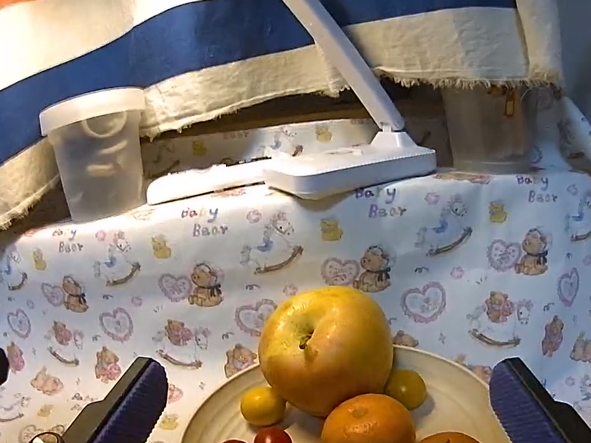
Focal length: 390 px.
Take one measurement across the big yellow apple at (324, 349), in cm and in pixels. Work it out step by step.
Actual size ≈ 8.2 cm
Edge pixels: (264, 375), (387, 323)
Apparent size = √((387 - 264)² + (375 - 323)²) = 134 px
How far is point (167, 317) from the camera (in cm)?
30.1
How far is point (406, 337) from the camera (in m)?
0.304
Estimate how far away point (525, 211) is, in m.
0.283
